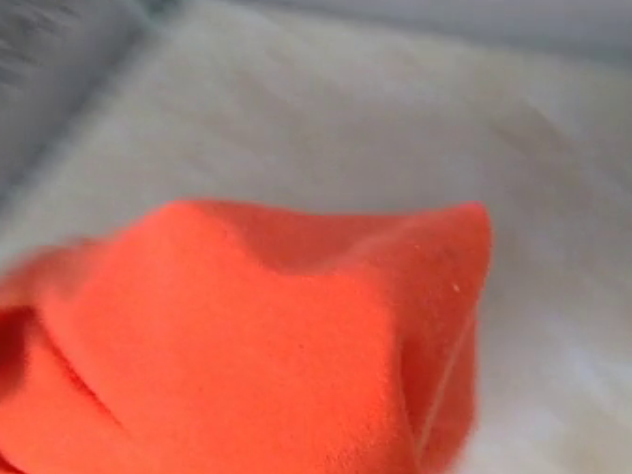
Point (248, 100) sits 55 centimetres from the camera.
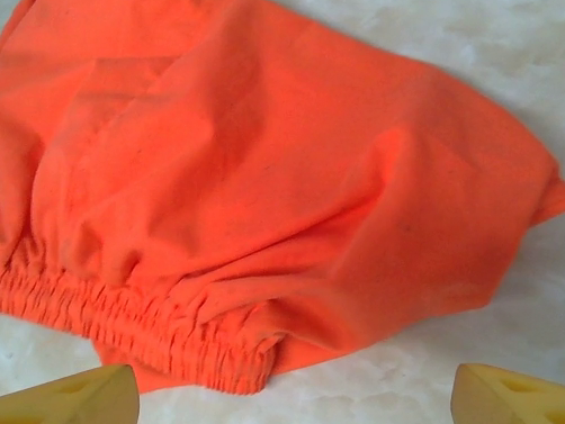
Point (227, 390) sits 24 centimetres from the camera.
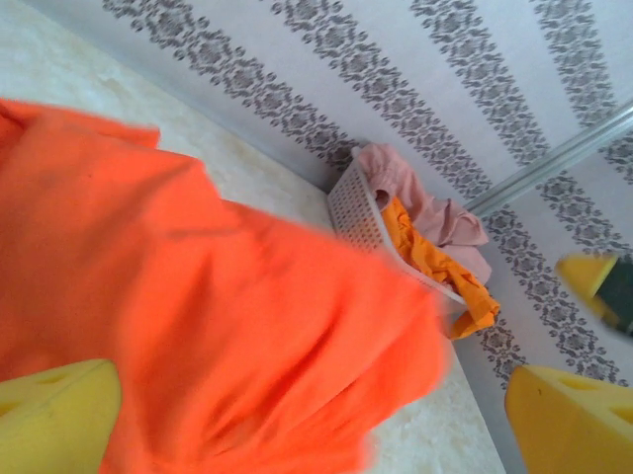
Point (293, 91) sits 61 centimetres from the camera.
